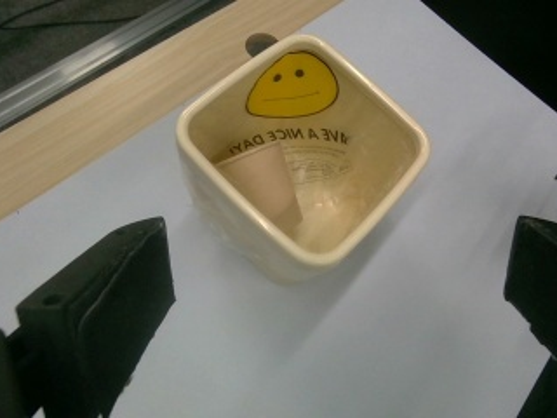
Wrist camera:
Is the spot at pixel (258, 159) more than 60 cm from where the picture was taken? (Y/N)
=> N
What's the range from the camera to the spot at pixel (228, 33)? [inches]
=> 20.5 in
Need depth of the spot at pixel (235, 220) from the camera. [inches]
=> 11.4 in
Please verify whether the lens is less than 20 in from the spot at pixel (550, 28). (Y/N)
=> N
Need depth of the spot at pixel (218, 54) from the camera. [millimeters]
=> 507 mm
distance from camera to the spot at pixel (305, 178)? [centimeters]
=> 41.2 cm
